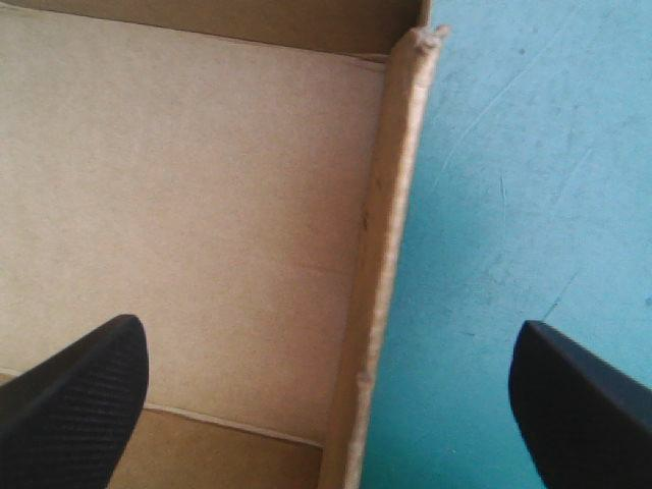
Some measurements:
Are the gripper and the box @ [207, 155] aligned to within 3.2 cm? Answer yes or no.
no
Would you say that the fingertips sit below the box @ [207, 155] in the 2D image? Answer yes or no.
yes
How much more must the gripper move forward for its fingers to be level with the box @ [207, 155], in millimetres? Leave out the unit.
117
